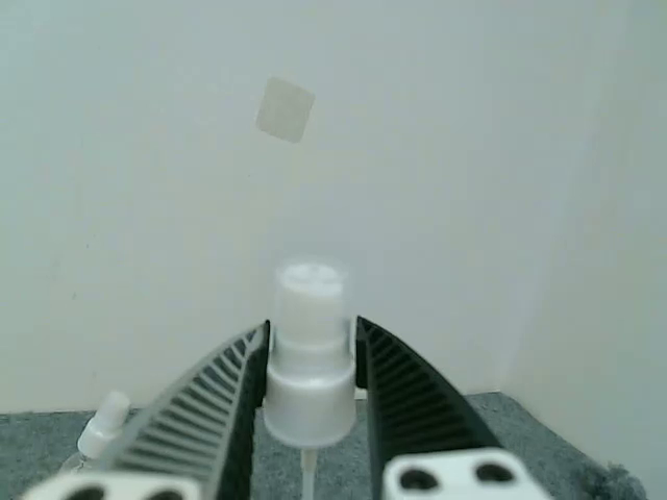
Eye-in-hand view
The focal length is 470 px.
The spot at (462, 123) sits 60.5 centimetres from the camera.
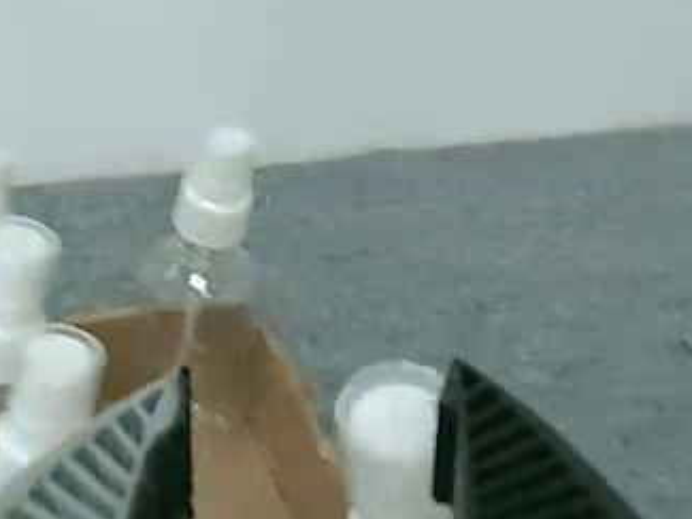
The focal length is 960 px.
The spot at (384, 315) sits 52.7 centimetres from the camera.
